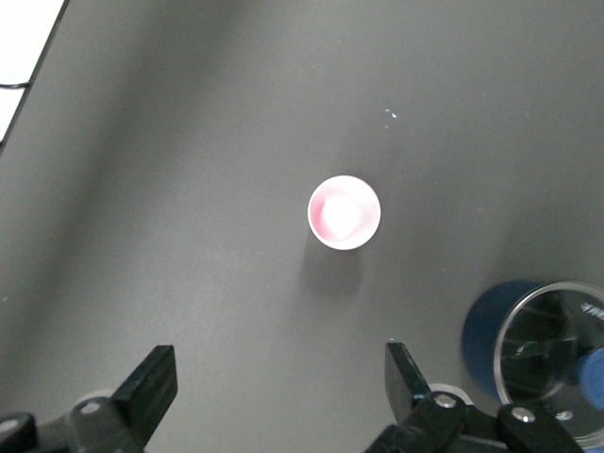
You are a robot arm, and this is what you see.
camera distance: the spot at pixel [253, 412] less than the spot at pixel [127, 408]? no
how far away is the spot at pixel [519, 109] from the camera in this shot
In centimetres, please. ~48 centimetres
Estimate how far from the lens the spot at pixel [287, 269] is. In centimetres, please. ~45 centimetres
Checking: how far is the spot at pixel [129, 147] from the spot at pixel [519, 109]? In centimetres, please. ~51 centimetres
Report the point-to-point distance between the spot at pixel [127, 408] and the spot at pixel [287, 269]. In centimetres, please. ~34 centimetres
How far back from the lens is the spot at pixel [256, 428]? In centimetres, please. ~44 centimetres
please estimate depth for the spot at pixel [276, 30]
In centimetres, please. ~47 centimetres
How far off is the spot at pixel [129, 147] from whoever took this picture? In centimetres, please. ~45 centimetres
